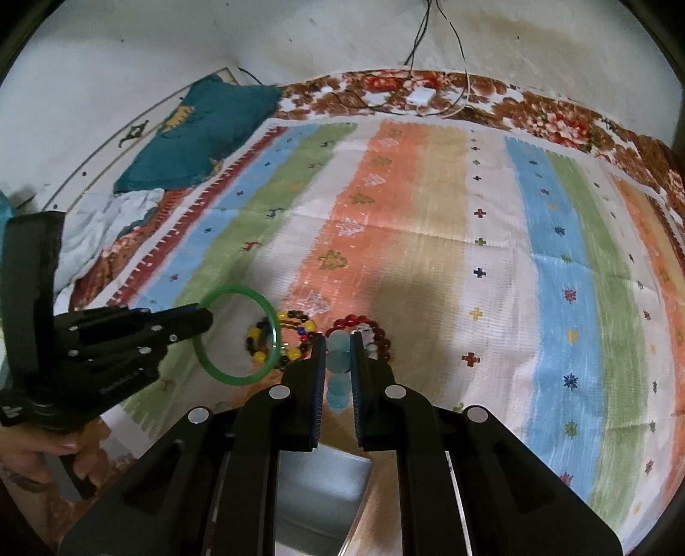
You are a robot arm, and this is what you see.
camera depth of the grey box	18.5 cm
